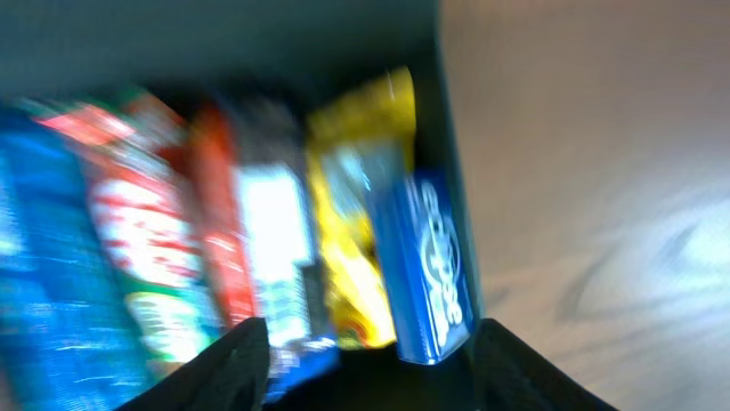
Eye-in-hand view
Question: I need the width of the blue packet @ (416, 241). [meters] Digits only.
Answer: 0.036

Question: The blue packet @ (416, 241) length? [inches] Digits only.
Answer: 3.1

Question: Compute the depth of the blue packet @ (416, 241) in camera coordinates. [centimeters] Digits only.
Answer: 15.5

